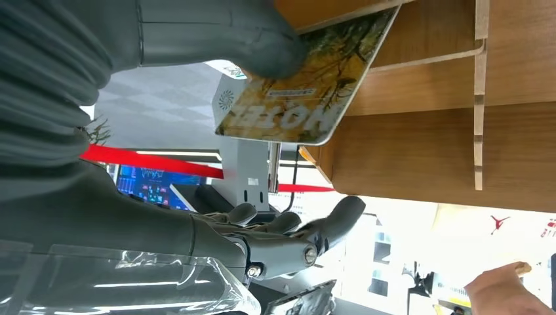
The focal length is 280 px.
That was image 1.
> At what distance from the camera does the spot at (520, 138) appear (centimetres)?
17.9 cm
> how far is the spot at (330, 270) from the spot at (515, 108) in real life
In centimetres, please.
608.7 cm
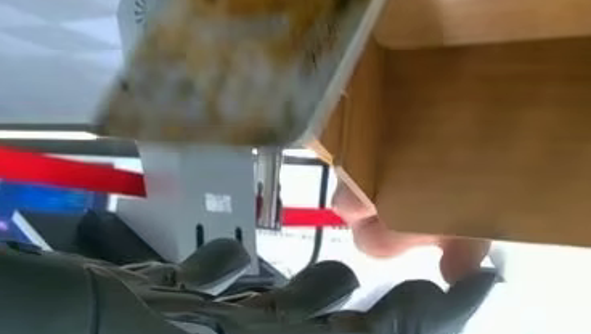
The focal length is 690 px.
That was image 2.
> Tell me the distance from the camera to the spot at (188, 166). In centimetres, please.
116.6 cm
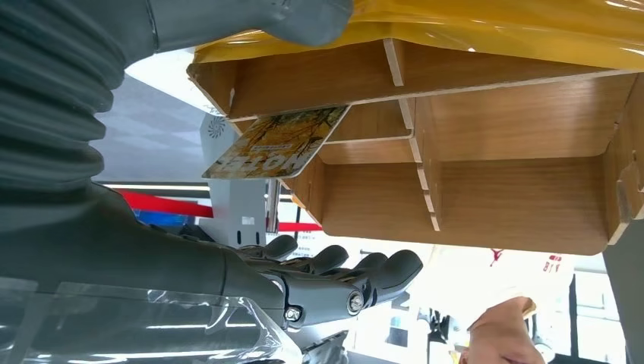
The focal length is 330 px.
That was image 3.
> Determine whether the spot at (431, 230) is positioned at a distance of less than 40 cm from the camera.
yes
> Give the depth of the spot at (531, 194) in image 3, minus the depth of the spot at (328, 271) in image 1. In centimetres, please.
-549.7 cm
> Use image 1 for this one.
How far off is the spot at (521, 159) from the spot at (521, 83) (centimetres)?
4.7 cm
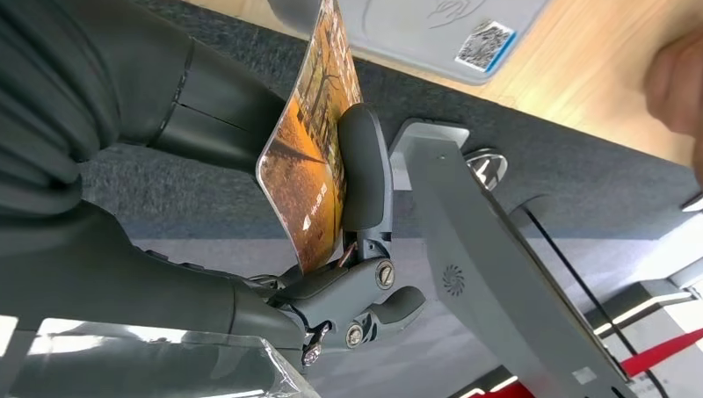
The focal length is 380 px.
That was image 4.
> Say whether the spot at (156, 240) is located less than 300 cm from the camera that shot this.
yes
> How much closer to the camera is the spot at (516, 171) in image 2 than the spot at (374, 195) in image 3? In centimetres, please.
4.8 cm
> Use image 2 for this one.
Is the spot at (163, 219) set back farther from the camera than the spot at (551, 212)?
yes
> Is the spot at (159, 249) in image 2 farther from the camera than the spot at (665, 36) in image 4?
yes
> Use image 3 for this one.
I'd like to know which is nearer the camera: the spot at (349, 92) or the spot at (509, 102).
the spot at (349, 92)
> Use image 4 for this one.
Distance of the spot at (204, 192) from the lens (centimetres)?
127.7 cm
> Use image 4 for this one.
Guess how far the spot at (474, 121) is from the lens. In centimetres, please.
143.7 cm
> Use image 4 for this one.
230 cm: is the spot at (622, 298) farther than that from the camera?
yes
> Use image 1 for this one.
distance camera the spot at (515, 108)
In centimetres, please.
18.5 cm
